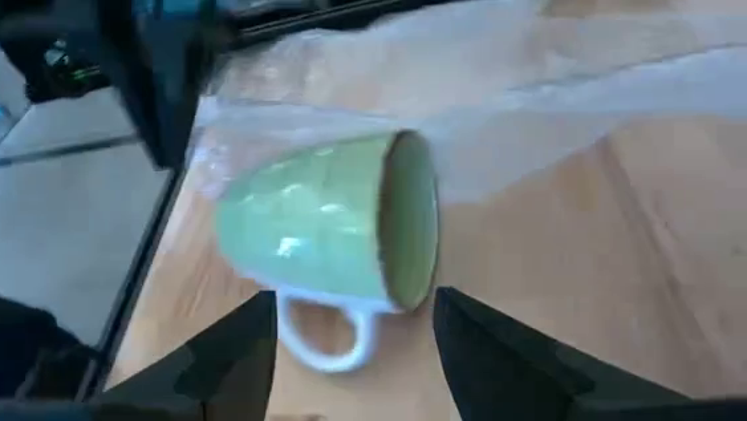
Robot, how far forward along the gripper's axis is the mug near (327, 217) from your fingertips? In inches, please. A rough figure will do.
3
